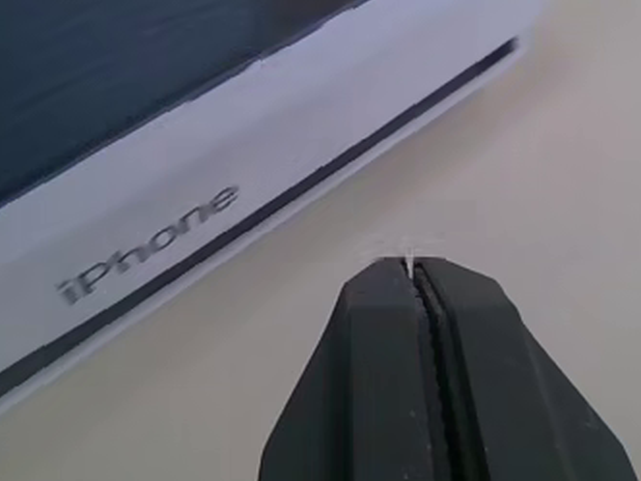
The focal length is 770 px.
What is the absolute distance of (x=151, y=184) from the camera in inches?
4.39

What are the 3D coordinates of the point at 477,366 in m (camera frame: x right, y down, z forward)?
(0.014, 0.011, 0.068)

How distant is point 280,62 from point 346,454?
0.233 ft

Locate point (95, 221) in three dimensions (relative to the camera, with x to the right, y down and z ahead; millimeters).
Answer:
(-32, -3, 109)

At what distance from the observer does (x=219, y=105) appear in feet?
0.373

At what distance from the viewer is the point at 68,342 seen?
12.8 centimetres

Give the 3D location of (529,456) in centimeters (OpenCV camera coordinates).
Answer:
(1.7, 1.8, 6.1)

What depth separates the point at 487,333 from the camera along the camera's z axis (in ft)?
0.238

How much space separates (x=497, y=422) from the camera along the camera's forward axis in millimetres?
63

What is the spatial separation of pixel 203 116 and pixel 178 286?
0.036 metres

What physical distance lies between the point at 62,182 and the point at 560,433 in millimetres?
74

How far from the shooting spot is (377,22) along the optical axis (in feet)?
0.408

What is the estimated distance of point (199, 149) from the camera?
113 mm

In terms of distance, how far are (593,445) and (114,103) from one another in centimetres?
7.9

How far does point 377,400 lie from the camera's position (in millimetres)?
67

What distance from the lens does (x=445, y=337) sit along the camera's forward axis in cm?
7.4

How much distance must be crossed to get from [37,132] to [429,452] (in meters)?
0.074

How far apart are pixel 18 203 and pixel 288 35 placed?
4.8 centimetres
